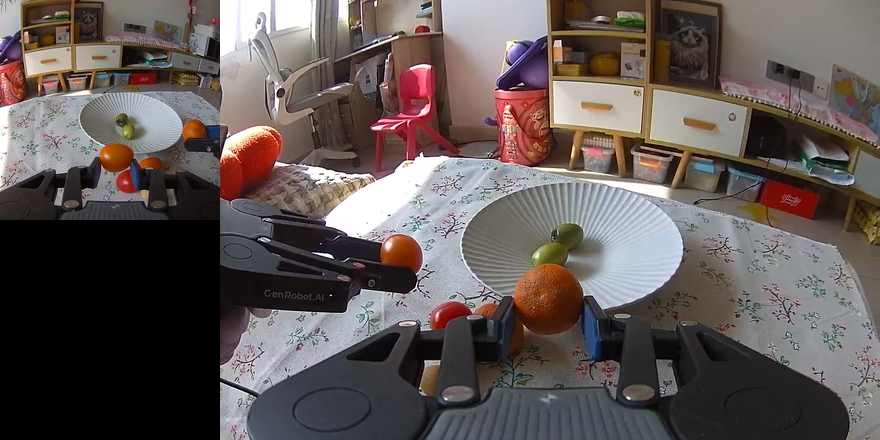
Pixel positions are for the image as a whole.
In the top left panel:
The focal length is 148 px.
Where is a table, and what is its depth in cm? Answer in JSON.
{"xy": [31, 134], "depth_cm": 27.9}
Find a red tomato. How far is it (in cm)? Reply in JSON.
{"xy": [125, 182], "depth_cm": 19.3}
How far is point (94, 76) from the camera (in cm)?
117.6
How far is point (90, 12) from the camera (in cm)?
97.7
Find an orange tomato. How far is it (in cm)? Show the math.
Location: (116, 157)
Endpoints: (99, 158), (133, 158)
Apparent size = 133 − 99 = 34 px
Real size ≈ 3.3 cm
Depth = focal length × real size / apparent size = 148 × 3.3 / 34 = 14.4 cm
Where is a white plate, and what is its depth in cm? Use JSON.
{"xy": [159, 134], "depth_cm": 28.3}
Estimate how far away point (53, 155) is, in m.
0.244
